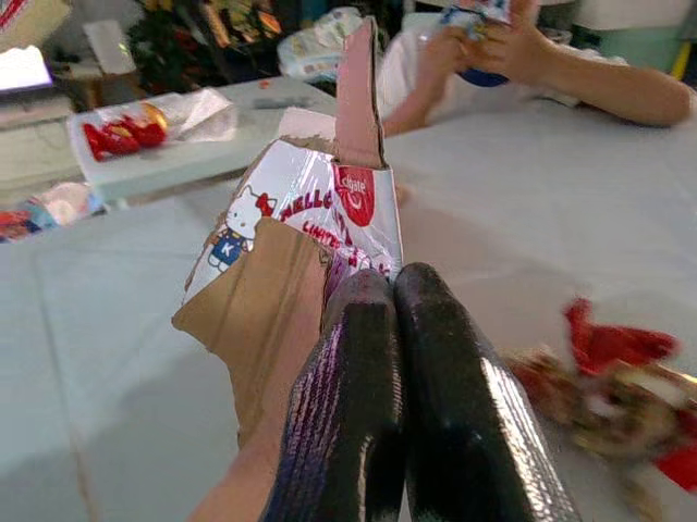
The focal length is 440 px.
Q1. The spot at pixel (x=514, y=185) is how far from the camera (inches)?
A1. 14.6 inches

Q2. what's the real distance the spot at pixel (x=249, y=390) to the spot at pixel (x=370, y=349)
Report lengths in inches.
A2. 3.7 inches

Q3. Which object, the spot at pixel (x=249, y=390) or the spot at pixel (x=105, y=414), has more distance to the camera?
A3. the spot at pixel (x=105, y=414)

